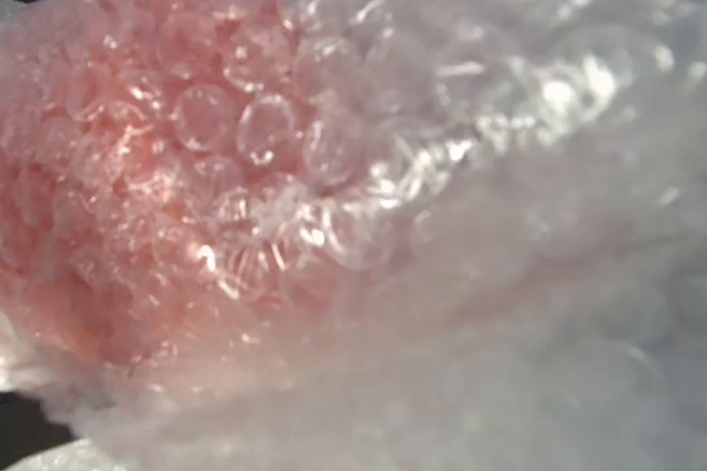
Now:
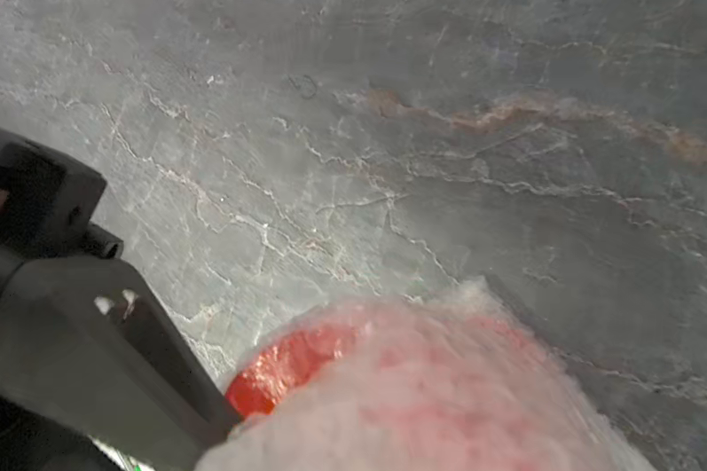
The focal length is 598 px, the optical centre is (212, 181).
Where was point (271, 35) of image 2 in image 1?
out of view
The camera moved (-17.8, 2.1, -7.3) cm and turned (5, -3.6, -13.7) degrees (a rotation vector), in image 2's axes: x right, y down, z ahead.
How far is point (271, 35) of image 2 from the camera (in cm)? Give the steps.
In image 1: out of view, so can't triangulate
Depth ≈ 39.1 cm
